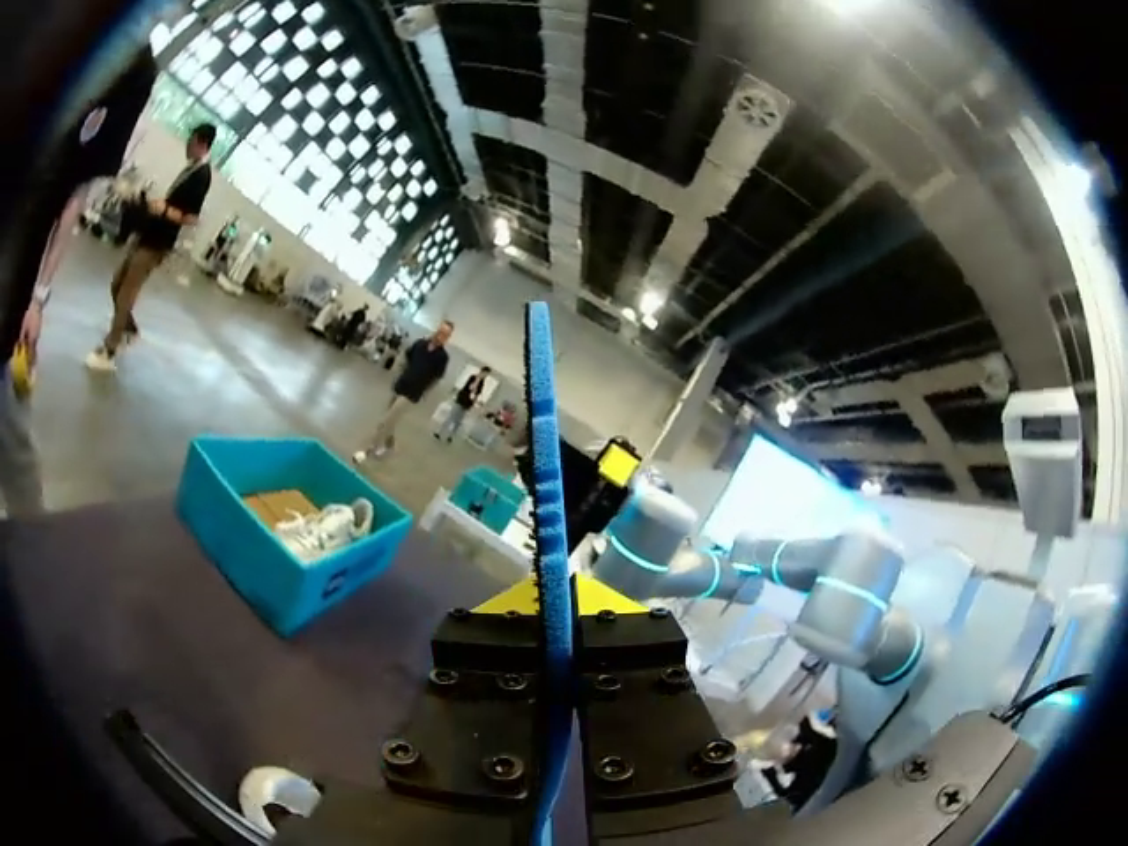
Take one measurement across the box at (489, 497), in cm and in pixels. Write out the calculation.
Physical size ≈ 27.3 cm
Edges: (463, 479), (515, 514)
Apparent size = sqrt((515 - 463)^2 + (514 - 479)^2) = 63 px
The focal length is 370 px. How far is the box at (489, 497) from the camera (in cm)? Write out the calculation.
Distance = focal length * physical size / apparent size = 370 * 27.3 / 63 = 160.3 cm
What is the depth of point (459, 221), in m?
8.056
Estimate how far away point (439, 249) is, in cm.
804.9
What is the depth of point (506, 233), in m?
8.237
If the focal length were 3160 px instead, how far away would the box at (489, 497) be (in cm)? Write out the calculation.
Distance = focal length * physical size / apparent size = 3160 * 27.3 / 63 = 1369.3 cm
